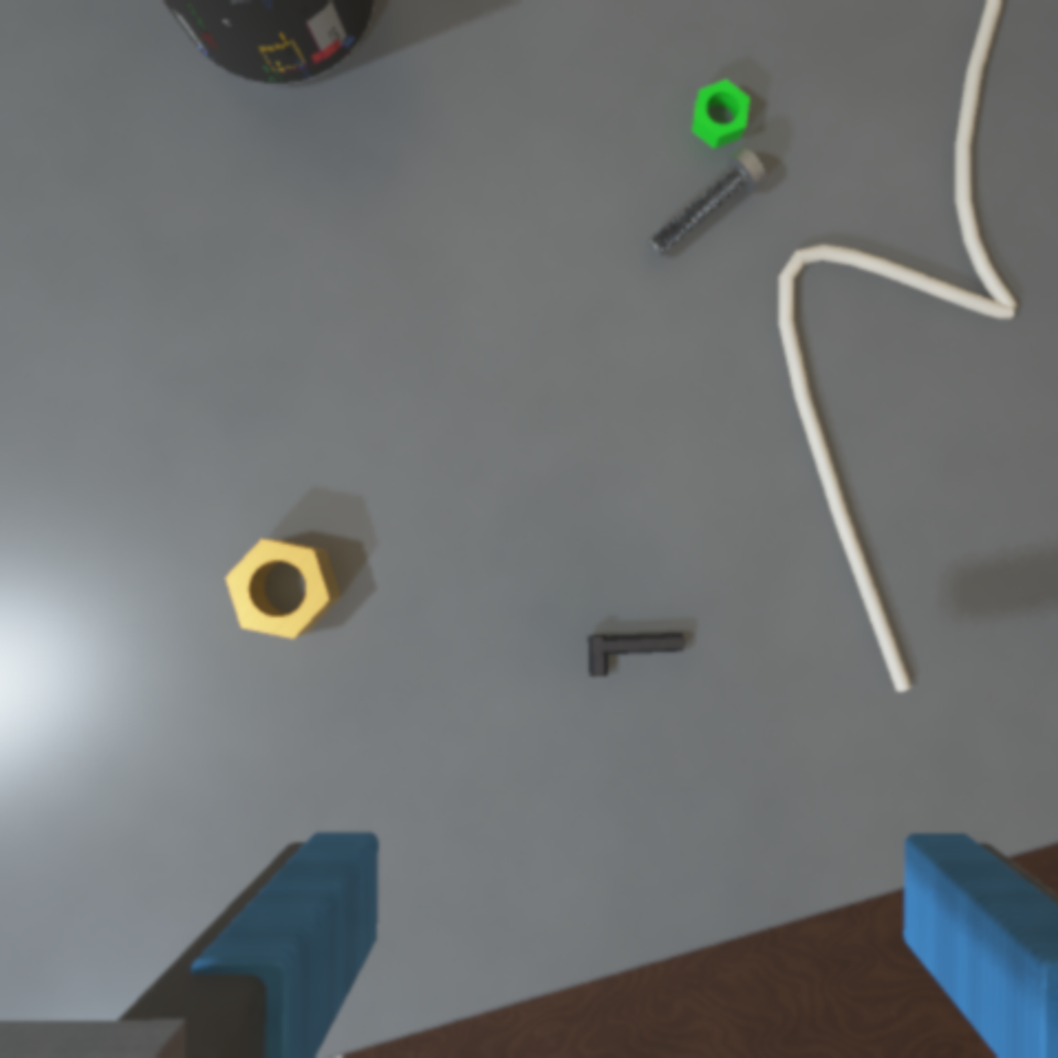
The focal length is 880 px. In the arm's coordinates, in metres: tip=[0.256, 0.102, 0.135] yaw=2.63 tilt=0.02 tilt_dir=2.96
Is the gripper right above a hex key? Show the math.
Hex key: pixel (629, 646)
Spot straight below the gripper: (598, 688)
Gap right in the image ≈ 0.010 m
Gap up in the image ≈ 0.016 m
Image right, in the arm's axes = (cos(yaw), sin(yaw)) = (cos(2.63), sin(2.63)) = (-0.872, 0.490)
Image up, in the arm's axes = (-sin(yaw), cos(yaw)) = (-0.490, -0.872)
Move = gap right × image right + gap up × image up = 0.010 × (-0.872, 0.490) + 0.016 × (-0.490, -0.872) = (-0.017, -0.009) m
New position = tip + move = (0.256, 0.102) + (-0.017, -0.009) = (0.239, 0.093) m
Length of the move = √((-0.017)² + (-0.009)²) = 0.019 m
Lined up (within 0.02 m)? 0.019 < 0.02, so yes
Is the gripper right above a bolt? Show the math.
Bolt: pixel (710, 199)
Spot straight below the gripper: (598, 688)
Gap right in the image ≈ 0.040 m
Gap up in the image ≈ 0.184 m
Image right, in the arm's axes = (cos(yaw), sin(yaw)) = (cos(2.63), sin(2.63)) = (-0.872, 0.490)
Image up, in the arm's axes = (-sin(yaw), cos(yaw)) = (-0.490, -0.872)
Move = gap right × image right + gap up × image up = 0.040 × (-0.872, 0.490) + 0.184 × (-0.490, -0.872) = (-0.125, -0.141) m
New position = tip + move = (0.256, 0.102) + (-0.125, -0.141) = (0.131, -0.039) m
Length of the move = √((-0.125)² + (-0.141)²) = 0.188 m
Lined up (within 0.02 m)? 0.188 ≥ 0.02, so no
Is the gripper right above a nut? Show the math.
Nut: pixel (258, 602)
Spot straight below the gripper: (598, 688)
Gap right in the image ≈ -0.125 m
Gap up in the image ≈ 0.032 m
Image right, in the arm's axes = (cos(yaw), sin(yaw)) = (cos(2.63), sin(2.63)) = (-0.872, 0.490)
Image up, in the arm's axes = (-sin(yaw), cos(yaw)) = (-0.490, -0.872)
Move = gap right × image right + gap up × image up = -0.125 × (-0.872, 0.490) + 0.032 × (-0.490, -0.872) = (0.093, -0.089) m
New position = tip + move = (0.256, 0.102) + (0.093, -0.089) = (0.349, 0.013) m
Length of the move = √(0.093² + (-0.089)²) = 0.129 m
Lined up (within 0.02 m)? 0.129 ≥ 0.02, so no
